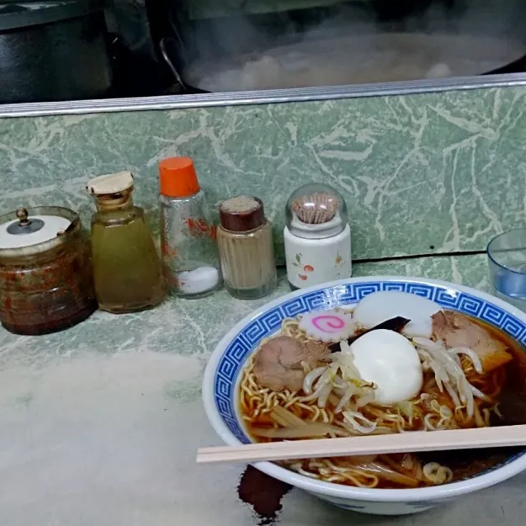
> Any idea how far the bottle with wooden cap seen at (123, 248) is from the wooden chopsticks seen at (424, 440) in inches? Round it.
11
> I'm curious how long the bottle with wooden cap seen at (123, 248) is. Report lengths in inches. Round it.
4
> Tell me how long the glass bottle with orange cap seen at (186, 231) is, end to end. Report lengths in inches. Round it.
4
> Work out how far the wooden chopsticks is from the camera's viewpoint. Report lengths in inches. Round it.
19
